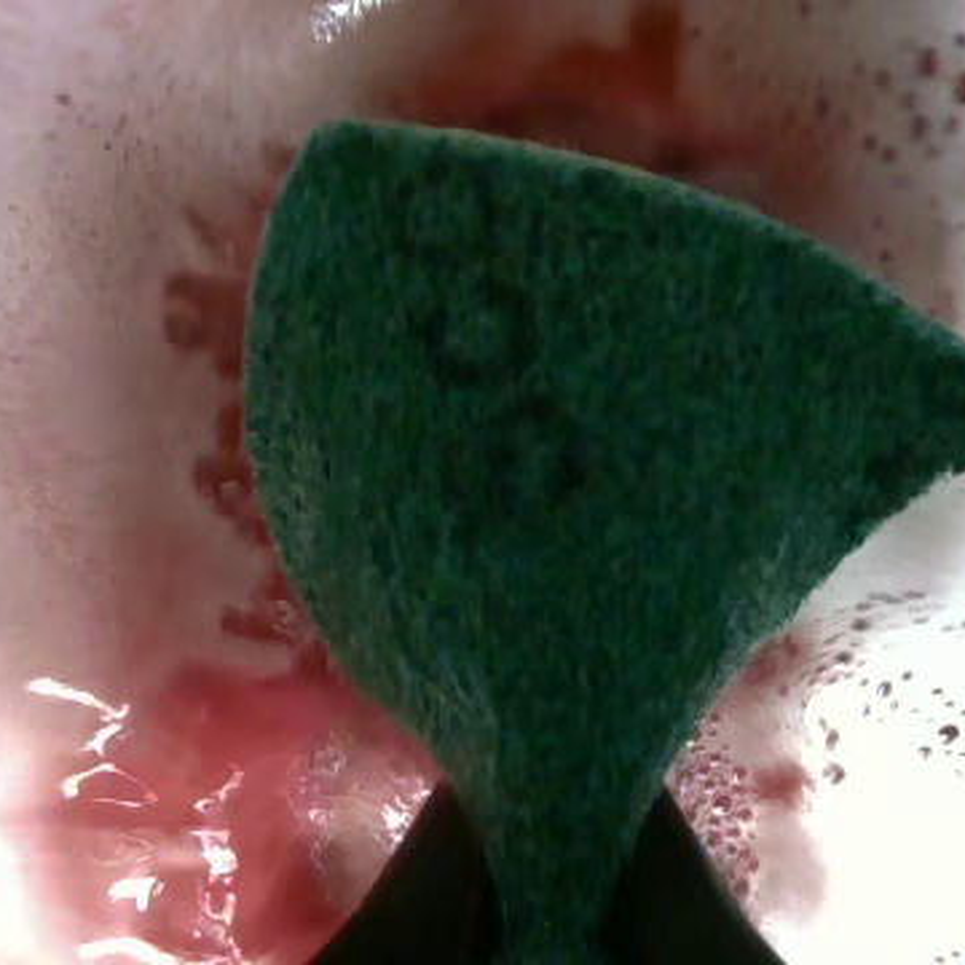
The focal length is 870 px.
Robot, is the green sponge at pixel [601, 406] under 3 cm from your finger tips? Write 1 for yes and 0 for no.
0
